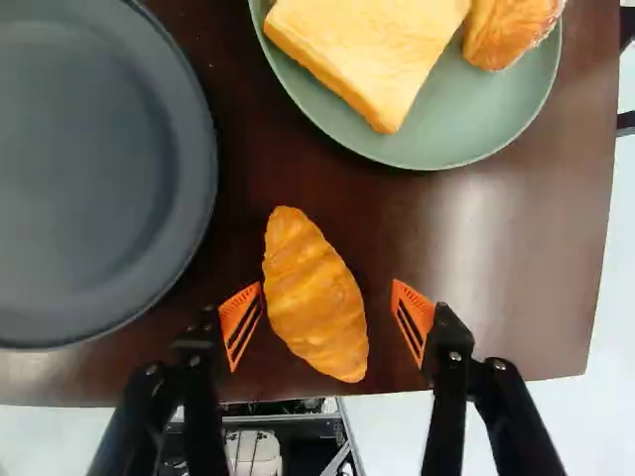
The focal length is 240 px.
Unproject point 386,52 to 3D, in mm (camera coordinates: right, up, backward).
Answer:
(40, 134, -160)

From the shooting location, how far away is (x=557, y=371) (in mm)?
243

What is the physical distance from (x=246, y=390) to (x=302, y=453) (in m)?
0.62

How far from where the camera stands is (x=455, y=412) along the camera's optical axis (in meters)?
0.09

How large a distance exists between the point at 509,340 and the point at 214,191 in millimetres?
295

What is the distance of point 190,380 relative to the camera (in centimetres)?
10.4

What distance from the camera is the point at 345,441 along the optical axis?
616 millimetres

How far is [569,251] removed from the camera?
0.756ft

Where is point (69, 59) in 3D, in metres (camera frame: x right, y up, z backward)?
(-0.175, 0.127, -0.149)

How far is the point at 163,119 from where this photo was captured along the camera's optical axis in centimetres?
15.9

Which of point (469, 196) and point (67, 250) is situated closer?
point (67, 250)

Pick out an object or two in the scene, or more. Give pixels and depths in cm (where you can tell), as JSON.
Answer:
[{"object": "empty dark plate", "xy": [94, 178], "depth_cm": 15.9}, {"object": "table", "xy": [476, 328]}, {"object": "bread slice", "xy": [367, 45], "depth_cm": 15.6}, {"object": "pastry", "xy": [508, 28], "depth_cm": 15.7}, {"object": "croissant", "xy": [316, 298], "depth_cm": 15.1}, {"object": "green plate", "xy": [446, 139], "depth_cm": 19.4}]

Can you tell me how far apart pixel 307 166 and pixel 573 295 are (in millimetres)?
295

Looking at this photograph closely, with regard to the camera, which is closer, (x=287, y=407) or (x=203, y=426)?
(x=203, y=426)

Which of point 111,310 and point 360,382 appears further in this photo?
point 360,382

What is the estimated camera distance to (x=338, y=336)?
15.7 centimetres

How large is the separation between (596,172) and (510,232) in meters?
0.12

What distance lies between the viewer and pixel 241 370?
19.1cm
